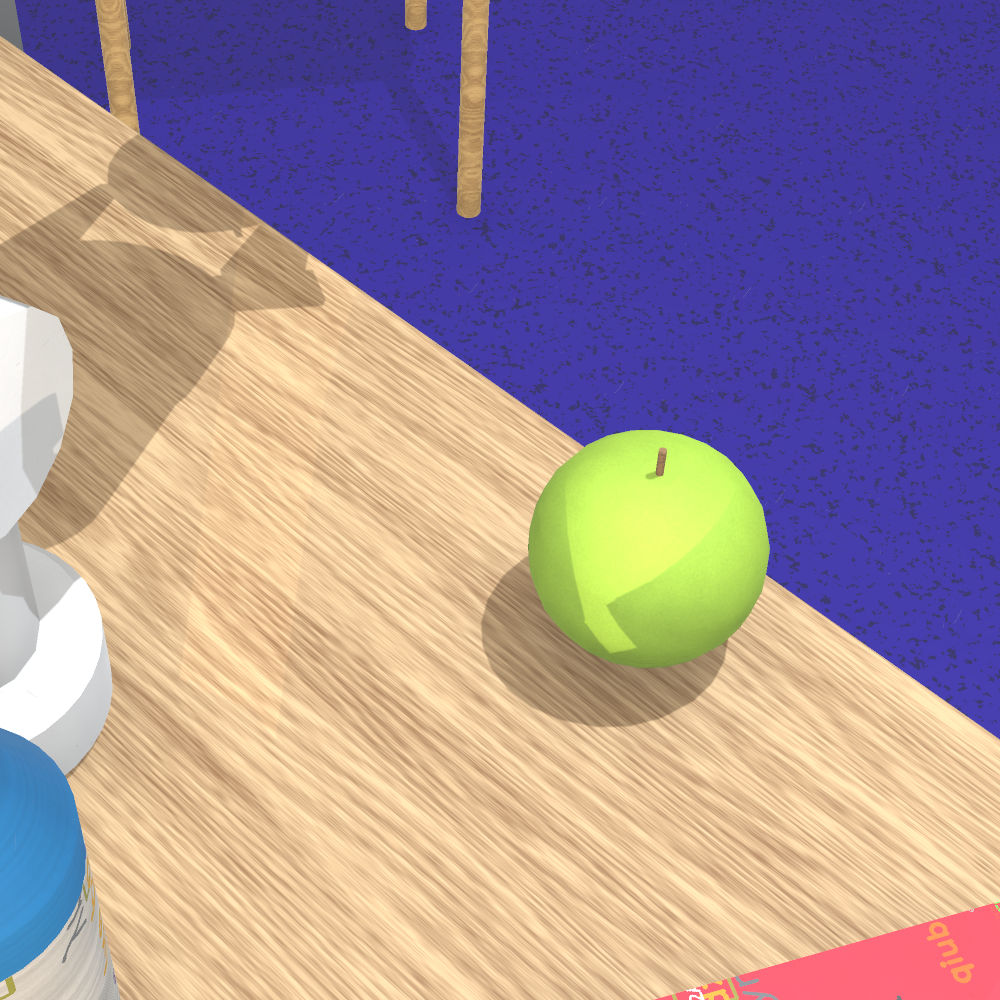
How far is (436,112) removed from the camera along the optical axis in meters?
2.347

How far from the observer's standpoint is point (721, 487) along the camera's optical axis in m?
0.581

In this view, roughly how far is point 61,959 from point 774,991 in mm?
194

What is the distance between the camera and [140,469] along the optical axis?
666 millimetres

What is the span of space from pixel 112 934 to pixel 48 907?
0.121 m

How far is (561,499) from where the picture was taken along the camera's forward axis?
0.585 m

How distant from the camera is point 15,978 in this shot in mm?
434

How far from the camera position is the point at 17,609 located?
21.58 inches

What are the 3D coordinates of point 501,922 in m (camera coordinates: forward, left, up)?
(0.553, 0.000, -0.123)

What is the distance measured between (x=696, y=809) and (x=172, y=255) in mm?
312

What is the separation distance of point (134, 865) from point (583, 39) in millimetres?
2040

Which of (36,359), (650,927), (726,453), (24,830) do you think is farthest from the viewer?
(726,453)

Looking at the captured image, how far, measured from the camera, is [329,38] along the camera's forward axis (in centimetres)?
244.2

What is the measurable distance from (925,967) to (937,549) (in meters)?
1.416

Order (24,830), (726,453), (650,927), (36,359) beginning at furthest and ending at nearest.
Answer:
1. (726,453)
2. (650,927)
3. (36,359)
4. (24,830)

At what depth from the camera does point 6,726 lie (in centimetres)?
54.9

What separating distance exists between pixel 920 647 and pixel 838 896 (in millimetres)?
1291

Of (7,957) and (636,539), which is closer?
(7,957)

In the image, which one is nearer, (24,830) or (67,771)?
(24,830)

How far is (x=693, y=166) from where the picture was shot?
2.296 metres

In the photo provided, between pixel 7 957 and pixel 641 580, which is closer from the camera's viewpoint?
pixel 7 957

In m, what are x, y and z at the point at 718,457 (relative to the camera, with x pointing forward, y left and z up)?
(0.593, -0.068, 0.013)

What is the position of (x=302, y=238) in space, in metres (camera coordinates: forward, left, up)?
(2.179, 0.227, 0.300)
